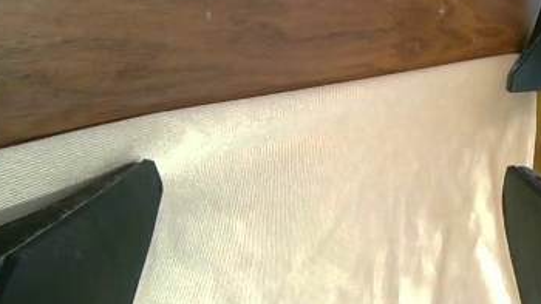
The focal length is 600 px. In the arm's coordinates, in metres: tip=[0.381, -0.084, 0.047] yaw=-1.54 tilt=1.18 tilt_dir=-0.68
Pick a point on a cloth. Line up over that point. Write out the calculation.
Cloth: pixel (326, 298)
Where the gripper would land: (201, 159)
Gap right in the image ≈ 0.069 m
Gap up in the image ≈ -0.067 m
Image right, in the arm's axes = (cos(yaw), sin(yaw)) = (cos(-1.54), sin(-1.54)) = (0.031, -1.000)
Image up, in the arm's axes = (-sin(yaw), cos(yaw)) = (1.000, 0.031)
Move = gap right × image right + gap up × image up = 0.069 × (0.031, -1.000) + (-0.067) × (1.000, 0.031) = (-0.065, -0.071) m
Target = tip + move = (0.381, -0.084) + (-0.065, -0.071) = (0.316, -0.155) m
Distance to move = √((-0.065)² + (-0.071)²) = 0.096 m
Lined up before moving (within 0.02 m)? 0.096 ≥ 0.02, so no
